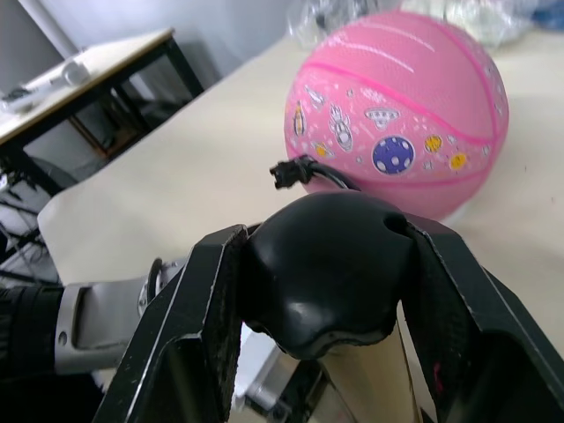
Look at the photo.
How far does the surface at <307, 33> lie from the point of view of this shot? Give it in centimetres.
72.0 centimetres
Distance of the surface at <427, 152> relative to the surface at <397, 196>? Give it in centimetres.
3.8 centimetres
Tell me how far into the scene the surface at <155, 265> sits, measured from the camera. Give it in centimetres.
24.7 centimetres
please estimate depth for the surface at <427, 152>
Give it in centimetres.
22.3 centimetres
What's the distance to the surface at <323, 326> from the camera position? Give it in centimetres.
6.8 centimetres
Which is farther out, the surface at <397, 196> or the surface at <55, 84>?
the surface at <55, 84>
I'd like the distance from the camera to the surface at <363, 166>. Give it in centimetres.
23.5 centimetres
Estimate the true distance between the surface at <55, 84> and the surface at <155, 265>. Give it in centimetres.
137.8 centimetres
